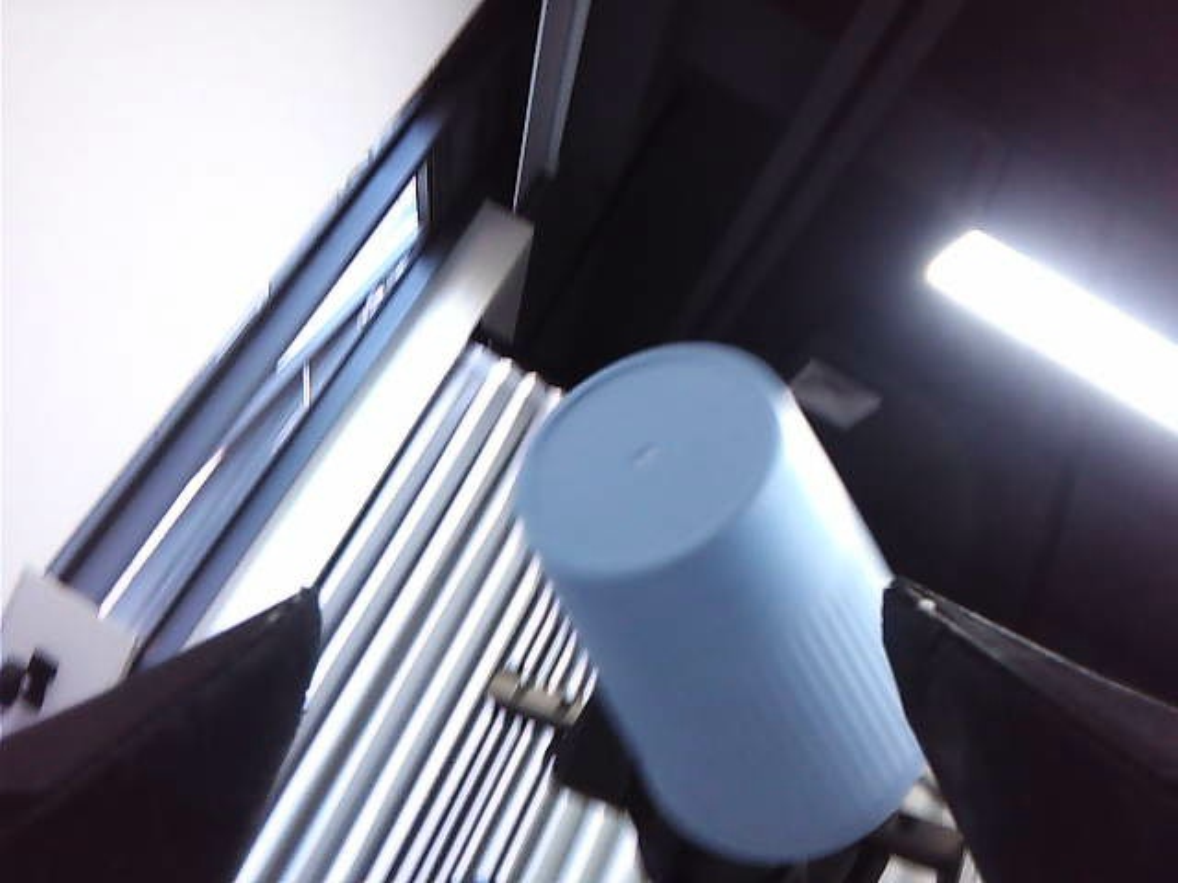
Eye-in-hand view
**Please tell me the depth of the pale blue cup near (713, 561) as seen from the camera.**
15.5 cm

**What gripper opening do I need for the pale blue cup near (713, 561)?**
6.4 cm

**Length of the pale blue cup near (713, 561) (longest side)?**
11.7 cm

